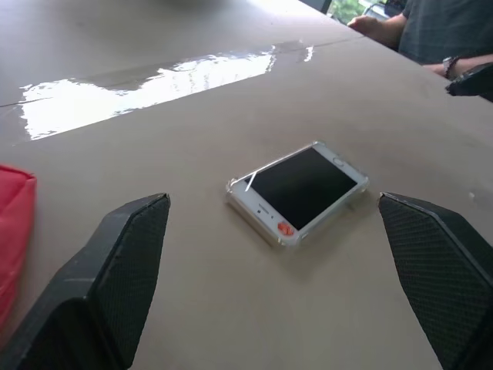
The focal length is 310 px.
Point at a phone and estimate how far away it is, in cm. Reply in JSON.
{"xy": [286, 198], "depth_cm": 21.7}
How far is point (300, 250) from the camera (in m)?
0.194
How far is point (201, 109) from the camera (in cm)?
27.7
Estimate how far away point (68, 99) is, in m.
0.234
